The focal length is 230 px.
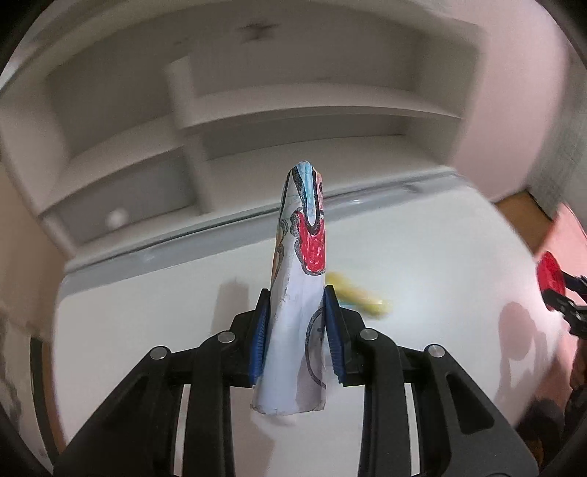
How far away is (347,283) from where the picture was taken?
0.219 meters

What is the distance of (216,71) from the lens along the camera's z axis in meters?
0.246

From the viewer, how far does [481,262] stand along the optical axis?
0.774ft

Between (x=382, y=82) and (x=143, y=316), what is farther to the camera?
(x=382, y=82)

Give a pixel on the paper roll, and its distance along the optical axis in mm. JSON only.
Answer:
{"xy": [299, 293], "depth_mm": 105}

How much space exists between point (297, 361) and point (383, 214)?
0.246 meters

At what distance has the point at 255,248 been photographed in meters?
0.244

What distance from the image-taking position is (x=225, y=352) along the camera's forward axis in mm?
69

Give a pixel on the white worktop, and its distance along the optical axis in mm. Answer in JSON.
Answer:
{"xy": [146, 330], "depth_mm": 175}

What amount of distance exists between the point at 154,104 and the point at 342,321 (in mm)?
361

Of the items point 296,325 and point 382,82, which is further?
point 382,82

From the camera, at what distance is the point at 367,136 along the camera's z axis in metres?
0.436

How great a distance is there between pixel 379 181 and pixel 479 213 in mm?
204

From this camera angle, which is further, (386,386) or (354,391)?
(354,391)

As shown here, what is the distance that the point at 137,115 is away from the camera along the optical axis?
9.47 inches

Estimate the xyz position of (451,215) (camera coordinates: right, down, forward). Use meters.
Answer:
(0.248, -0.037, 0.292)

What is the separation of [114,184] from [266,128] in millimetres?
258

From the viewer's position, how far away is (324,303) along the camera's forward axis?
111 mm

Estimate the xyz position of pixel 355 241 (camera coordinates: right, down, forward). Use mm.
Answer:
(71, 3, 253)
